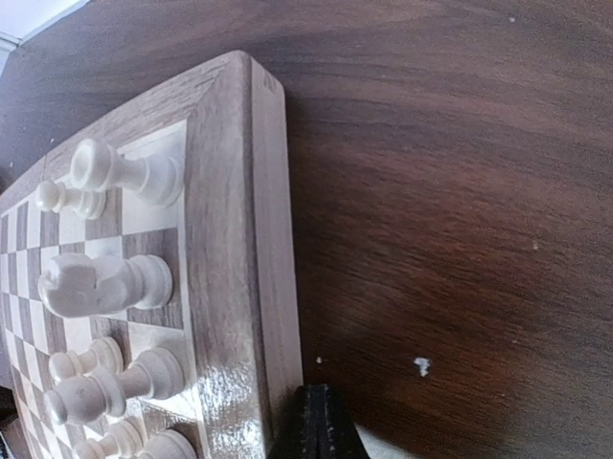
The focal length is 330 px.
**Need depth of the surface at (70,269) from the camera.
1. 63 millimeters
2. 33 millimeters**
1

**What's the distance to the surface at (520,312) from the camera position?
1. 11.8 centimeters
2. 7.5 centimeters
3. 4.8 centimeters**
2

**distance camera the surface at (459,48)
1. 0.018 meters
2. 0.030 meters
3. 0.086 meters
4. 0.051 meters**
3

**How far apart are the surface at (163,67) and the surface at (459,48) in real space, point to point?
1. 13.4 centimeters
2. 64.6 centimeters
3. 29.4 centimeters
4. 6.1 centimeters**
1

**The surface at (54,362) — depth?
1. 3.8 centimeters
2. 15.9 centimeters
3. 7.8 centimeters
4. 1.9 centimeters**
3

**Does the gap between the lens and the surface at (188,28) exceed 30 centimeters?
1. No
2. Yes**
1

